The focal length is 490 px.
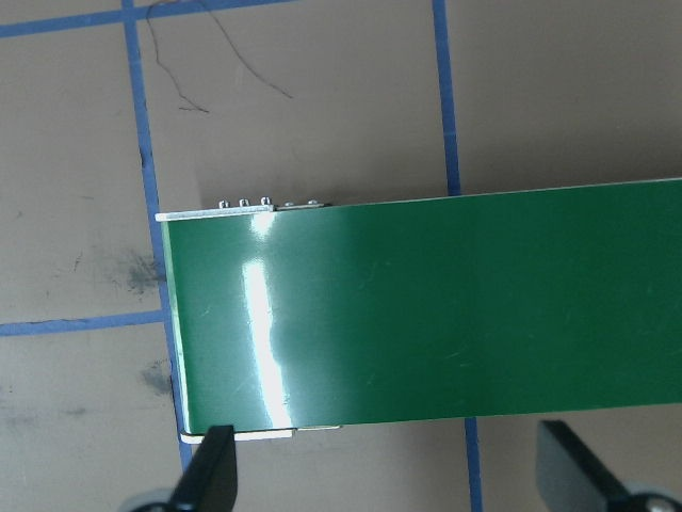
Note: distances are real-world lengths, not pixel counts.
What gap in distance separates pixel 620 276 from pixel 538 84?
0.521 feet

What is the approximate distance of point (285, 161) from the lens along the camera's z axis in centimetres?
39.3

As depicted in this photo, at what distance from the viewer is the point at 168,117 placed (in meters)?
0.393

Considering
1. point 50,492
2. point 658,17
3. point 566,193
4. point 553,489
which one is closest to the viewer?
point 553,489

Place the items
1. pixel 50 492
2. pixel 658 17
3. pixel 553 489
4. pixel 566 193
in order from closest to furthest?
pixel 553 489
pixel 566 193
pixel 658 17
pixel 50 492

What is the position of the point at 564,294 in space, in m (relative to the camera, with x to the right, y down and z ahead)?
(0.145, 0.028, 0.329)

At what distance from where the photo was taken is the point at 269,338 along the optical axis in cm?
33.7

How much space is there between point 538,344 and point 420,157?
0.164 metres

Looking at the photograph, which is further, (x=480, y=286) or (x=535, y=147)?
(x=535, y=147)

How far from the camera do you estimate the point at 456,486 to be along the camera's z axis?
412 mm

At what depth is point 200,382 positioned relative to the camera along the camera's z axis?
0.339 meters

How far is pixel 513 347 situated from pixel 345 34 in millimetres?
263

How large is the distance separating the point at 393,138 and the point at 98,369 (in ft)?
1.020

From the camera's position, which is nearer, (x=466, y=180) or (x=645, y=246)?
(x=645, y=246)

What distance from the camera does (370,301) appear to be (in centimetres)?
33.3

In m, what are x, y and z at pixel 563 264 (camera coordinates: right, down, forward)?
(0.143, 0.007, 0.327)

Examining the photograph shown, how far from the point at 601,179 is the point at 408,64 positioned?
0.576 feet

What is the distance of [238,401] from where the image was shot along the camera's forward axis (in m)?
0.340

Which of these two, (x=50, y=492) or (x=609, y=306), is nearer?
(x=609, y=306)

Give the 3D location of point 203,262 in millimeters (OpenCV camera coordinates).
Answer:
(-97, 7, 332)

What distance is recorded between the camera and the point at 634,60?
0.376 metres

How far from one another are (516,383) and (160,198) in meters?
0.304

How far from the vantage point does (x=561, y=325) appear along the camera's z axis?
330 mm
